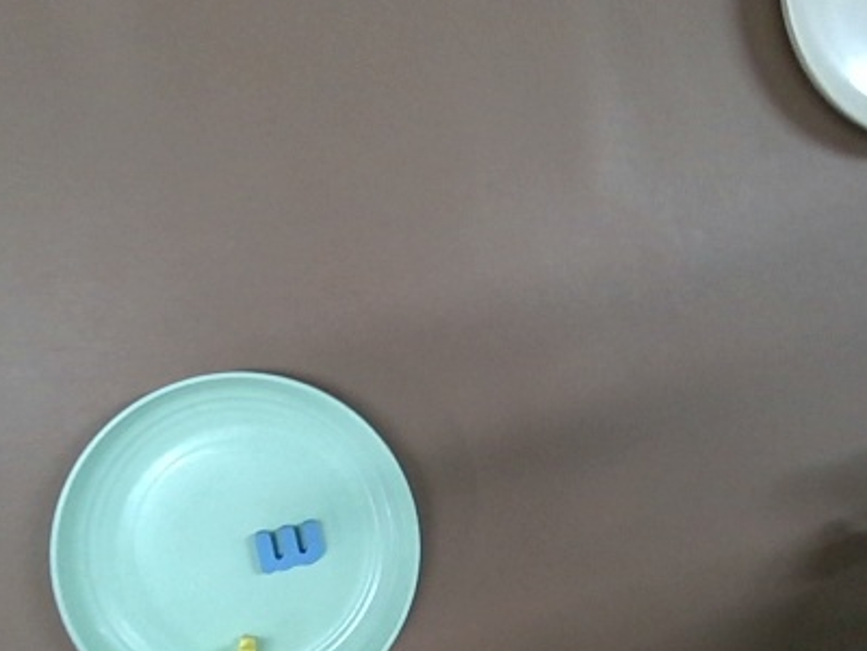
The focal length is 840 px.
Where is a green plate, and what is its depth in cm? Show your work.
Position in the image: (215, 458)
Edge pixels: (53, 552), (419, 552)
Size in pixels = 419 − 53 = 366 px
True size ≈ 19.9 cm
Depth = focal length × true size ÷ size in pixels = 840 × 19.9 ÷ 366 = 45.7 cm
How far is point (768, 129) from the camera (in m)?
0.51
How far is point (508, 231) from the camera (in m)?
0.49
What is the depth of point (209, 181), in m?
0.46
